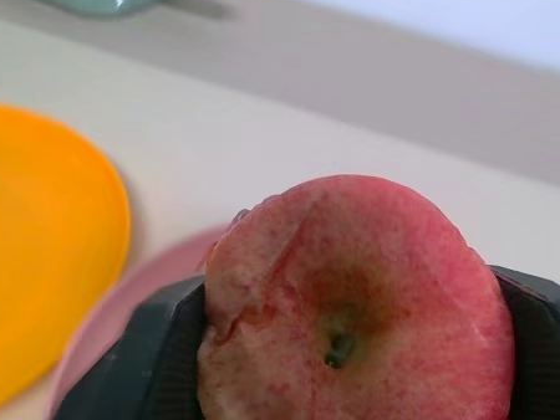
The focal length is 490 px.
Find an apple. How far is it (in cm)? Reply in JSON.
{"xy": [354, 359], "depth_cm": 7.8}
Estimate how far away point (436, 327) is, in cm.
7.6
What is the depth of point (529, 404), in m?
0.074
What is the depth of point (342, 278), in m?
0.081
